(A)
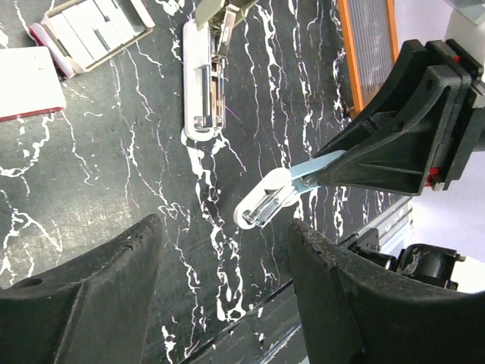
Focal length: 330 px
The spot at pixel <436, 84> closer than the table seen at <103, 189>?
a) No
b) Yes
b
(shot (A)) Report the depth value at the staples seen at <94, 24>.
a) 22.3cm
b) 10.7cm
a
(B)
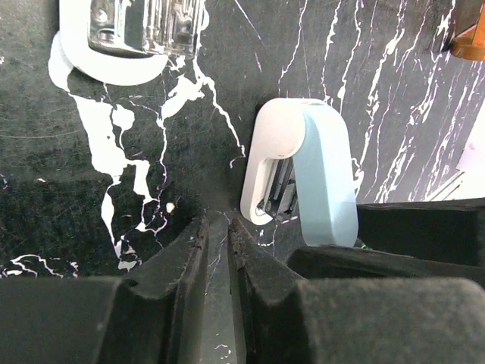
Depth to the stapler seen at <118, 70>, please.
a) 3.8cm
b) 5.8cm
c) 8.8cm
c
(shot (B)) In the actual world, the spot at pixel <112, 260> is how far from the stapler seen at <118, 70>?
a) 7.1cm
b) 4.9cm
a
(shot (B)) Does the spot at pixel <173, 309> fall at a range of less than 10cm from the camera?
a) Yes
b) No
a
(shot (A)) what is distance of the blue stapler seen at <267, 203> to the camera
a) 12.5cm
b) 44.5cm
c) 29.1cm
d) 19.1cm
c
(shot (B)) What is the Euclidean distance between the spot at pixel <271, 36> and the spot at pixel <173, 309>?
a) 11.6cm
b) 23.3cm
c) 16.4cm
a
